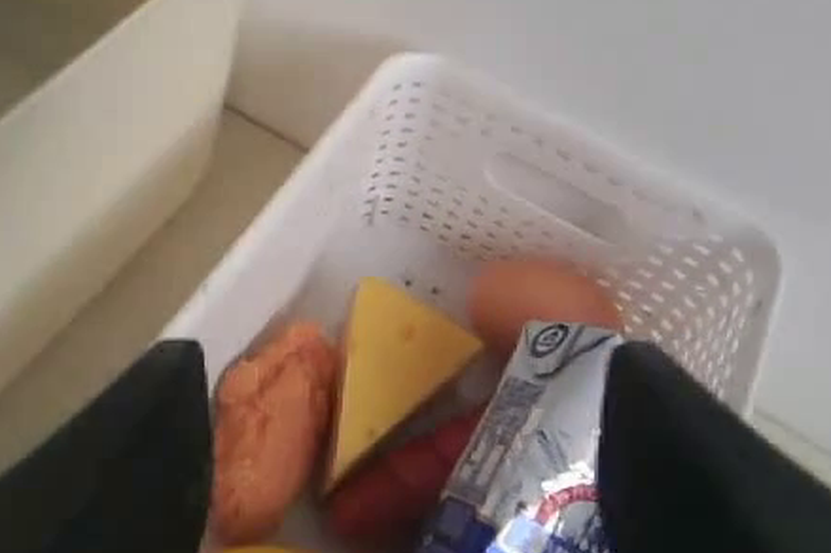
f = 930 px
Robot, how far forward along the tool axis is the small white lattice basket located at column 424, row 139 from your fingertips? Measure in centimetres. Roughly 22.0 centimetres.
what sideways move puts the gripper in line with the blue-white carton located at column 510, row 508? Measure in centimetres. 2.9 centimetres right, roughly.
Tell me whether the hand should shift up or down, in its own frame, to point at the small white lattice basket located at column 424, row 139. Move the gripper down.
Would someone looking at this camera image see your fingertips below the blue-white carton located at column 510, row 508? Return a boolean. False.
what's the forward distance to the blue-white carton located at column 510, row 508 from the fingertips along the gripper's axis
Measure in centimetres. Looks like 10.1 centimetres.
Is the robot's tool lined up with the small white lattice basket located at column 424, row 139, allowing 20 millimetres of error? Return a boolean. False
